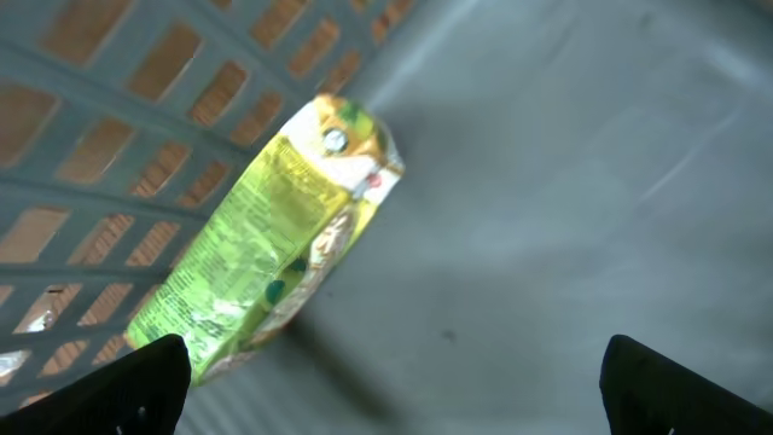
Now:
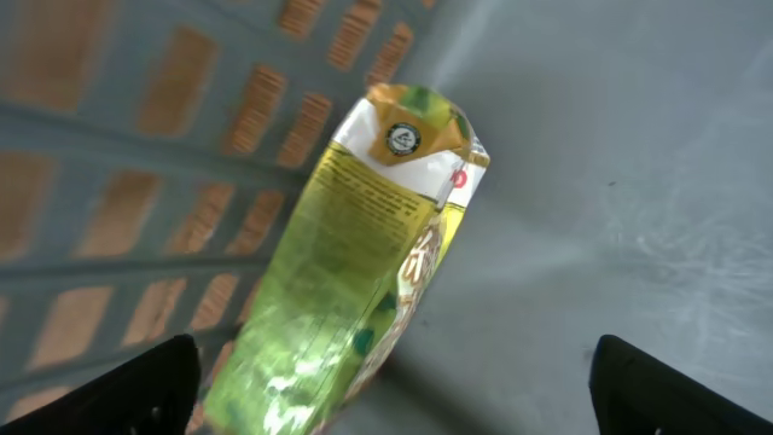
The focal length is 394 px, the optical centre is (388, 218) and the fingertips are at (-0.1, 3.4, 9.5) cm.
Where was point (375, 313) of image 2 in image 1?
[288, 270]
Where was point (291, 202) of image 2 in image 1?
[237, 172]
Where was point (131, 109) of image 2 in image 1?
[127, 74]
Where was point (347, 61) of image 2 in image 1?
[303, 71]
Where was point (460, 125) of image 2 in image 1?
[380, 139]
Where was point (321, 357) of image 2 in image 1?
[237, 298]
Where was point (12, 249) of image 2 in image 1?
[8, 161]
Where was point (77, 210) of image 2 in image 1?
[65, 142]
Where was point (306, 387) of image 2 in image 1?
[219, 322]
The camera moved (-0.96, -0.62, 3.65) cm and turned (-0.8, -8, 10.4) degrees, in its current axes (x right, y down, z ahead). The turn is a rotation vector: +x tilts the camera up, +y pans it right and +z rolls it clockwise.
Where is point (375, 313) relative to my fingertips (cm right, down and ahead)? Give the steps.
In image 1: (288, 270)
Lens distortion: small
With the camera's turn undone = (288, 270) rotated by (0.8, 8, -10.4) degrees = (355, 275)
Parallax in y = 275 − 313 = -38 px
Pixels from centre = 275 − 218 = 57 px
Depth = (focal length × move down − pixels from centre × move ahead) ÷ parallax = (394 × (-0.62) − 57 × 3.65) ÷ (-38) = (-244.28 − 208.05) ÷ (-38) = -452.33 ÷ (-38) = 11.9 cm
Right of the camera = (x − centre x) × depth ÷ focal length = (375 − 388) × 11.9 ÷ 394 = -0.4 cm
Down from the camera = (y − centre y) × depth ÷ focal length = (313 − 218) × 11.9 ÷ 394 = 2.9 cm
From the fingertips = (right, down, depth) − fingertips = (-0.4, 2.9, 11.9) − (-0.1, 3.4, 9.5) = (-0.3, -0.5, 2.4) cm
Would closing now pinch that exact spot? no
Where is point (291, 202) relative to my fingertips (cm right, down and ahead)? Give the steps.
In image 1: (237, 172)
Lens distortion: small, but the point shifts too little to triangulate reliably
Estimated depth ≈ 14.6 cm
Right of the camera = (x − centre x) × depth ÷ focal length = (291 − 388) × 14.6 ÷ 394 = -3.6 cm
Down from the camera = (y − centre y) × depth ÷ focal length = (202 − 218) × 14.6 ÷ 394 = -0.6 cm
From the fingertips = (right, down, depth) − fingertips = (-3.6, -0.6, 14.6) − (-0.1, 3.4, 9.5) = (-3.5, -4.0, 5.1) cm
Would closing now pinch that exact spot? no
